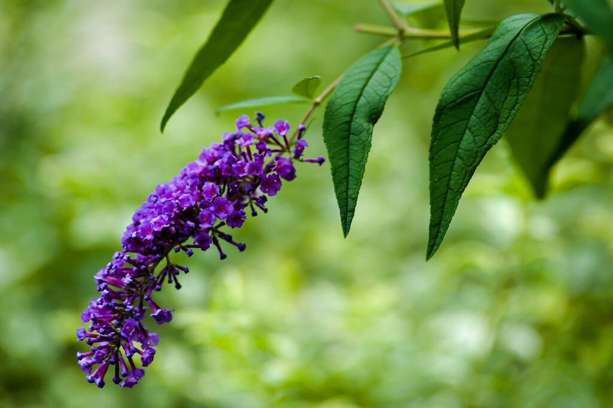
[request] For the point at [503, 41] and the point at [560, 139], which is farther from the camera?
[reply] The point at [560, 139].
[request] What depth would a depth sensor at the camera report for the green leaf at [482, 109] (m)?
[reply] 0.286 m.
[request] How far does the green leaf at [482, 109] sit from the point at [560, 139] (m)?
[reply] 0.131 m.
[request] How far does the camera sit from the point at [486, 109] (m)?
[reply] 0.285 m.
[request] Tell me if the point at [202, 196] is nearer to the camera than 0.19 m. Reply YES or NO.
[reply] NO.
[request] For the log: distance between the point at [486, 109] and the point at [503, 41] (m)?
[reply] 0.033 m.
